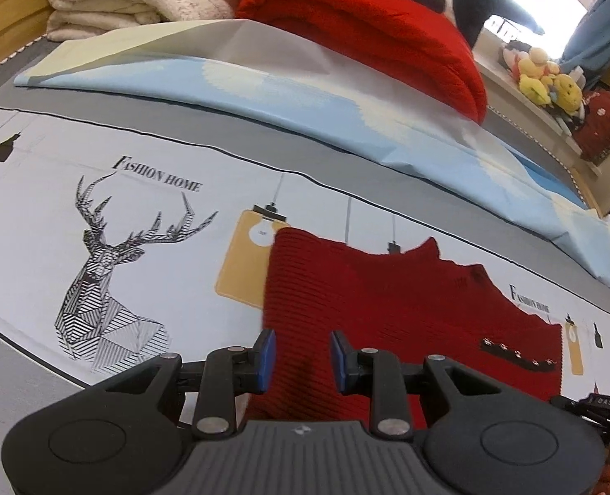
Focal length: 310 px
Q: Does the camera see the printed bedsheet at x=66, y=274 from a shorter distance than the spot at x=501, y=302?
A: Yes.
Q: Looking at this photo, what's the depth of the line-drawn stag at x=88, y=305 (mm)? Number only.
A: 240
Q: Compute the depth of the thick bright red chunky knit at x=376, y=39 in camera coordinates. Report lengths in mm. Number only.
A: 467
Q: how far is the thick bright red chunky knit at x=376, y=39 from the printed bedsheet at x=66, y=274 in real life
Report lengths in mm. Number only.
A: 600
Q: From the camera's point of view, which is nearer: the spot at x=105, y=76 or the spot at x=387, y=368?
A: spot at x=387, y=368
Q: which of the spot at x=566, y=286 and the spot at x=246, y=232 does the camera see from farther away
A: spot at x=566, y=286
